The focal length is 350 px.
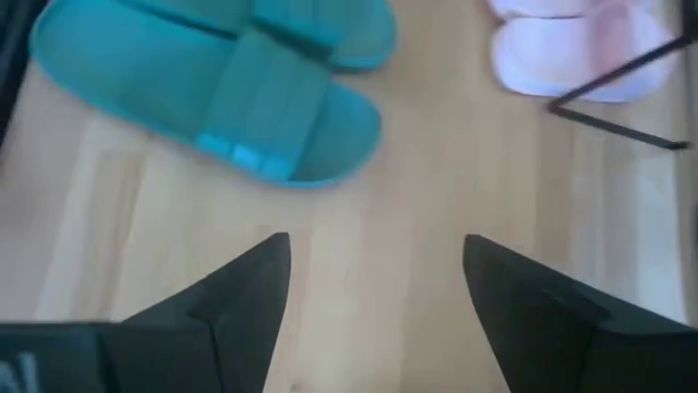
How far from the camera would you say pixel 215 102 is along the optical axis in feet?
0.767

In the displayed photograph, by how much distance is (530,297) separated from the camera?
7.3cm

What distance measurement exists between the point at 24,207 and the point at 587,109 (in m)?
0.546

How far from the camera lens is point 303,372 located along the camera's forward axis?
0.284 m

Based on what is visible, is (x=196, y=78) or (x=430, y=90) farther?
(x=430, y=90)

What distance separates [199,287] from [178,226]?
0.758 ft

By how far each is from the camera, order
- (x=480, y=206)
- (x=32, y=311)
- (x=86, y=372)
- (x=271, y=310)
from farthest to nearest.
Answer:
(x=480, y=206)
(x=32, y=311)
(x=271, y=310)
(x=86, y=372)

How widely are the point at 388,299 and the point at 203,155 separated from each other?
0.199 meters

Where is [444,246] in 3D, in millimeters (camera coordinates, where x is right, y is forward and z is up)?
(91, 333, -47)

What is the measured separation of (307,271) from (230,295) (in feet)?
0.765

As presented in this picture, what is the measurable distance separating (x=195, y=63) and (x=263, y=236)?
14.2cm

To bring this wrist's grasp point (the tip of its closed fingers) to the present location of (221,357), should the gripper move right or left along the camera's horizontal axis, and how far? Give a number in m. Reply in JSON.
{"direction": "left", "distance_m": 0.033}

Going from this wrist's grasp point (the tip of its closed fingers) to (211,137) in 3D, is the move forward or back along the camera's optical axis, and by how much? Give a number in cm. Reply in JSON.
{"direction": "forward", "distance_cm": 12.9}

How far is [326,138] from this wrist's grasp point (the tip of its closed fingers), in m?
0.200

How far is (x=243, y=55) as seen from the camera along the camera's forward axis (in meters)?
0.242

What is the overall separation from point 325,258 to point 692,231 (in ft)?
1.450

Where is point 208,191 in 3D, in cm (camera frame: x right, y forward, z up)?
(-11.2, 28.7, 0.4)

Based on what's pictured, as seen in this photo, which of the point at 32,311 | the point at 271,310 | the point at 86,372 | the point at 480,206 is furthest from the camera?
the point at 480,206

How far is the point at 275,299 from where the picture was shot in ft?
0.293

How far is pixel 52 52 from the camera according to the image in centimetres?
24.7

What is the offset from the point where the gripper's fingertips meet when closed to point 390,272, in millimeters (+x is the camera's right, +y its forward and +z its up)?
(28, 206, -49)

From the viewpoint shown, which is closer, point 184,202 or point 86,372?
point 86,372

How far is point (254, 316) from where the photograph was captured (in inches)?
3.01

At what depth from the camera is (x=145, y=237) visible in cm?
27.1

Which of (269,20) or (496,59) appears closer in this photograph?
(269,20)

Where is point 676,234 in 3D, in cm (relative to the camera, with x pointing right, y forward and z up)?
(38.5, 41.0, -4.4)

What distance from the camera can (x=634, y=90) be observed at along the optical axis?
415 mm
